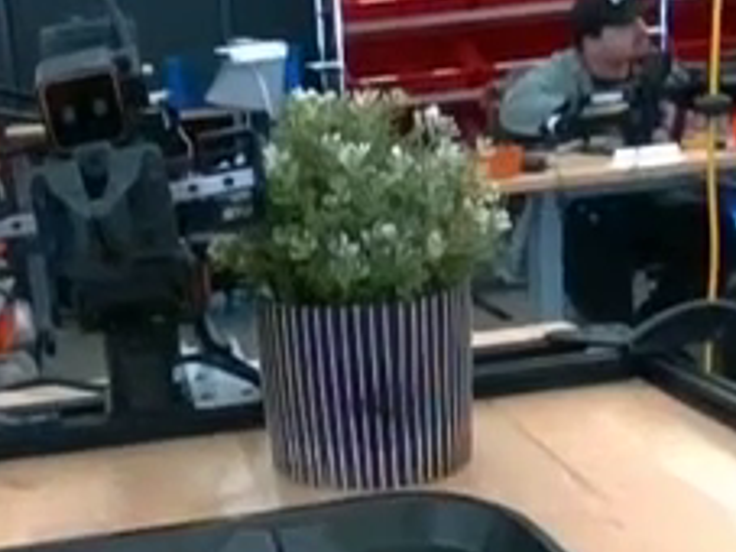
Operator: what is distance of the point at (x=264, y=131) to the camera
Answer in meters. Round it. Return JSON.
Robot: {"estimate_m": 0.67}
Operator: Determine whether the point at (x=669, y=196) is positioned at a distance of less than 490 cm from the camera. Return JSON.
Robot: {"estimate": true}
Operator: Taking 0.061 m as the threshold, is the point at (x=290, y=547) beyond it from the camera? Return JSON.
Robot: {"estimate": true}
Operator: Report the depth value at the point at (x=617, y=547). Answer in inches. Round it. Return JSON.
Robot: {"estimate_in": 21}
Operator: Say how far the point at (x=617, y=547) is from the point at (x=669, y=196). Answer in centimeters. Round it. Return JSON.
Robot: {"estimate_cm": 283}
